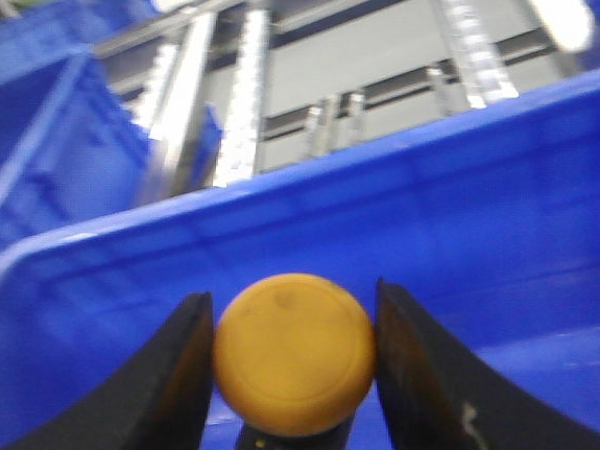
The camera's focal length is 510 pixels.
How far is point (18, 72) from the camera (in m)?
0.599
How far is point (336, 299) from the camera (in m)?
0.114
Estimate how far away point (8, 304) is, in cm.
33.2
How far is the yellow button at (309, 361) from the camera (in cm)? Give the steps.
Physical size ≈ 3.4 cm
Edges: (213, 361), (375, 361)
Size in pixels = 375 - 213 = 162 px
Depth = focal length × physical size / size in pixels = 510 × 3.4 / 162 = 10.7 cm
